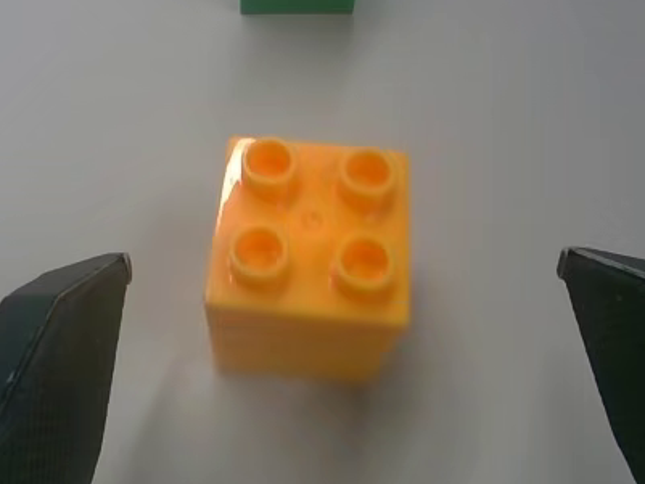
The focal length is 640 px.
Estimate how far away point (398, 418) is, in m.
0.112
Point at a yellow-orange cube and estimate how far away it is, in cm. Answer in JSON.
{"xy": [306, 287], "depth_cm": 9.2}
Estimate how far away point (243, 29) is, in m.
0.159
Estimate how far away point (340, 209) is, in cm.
9.9
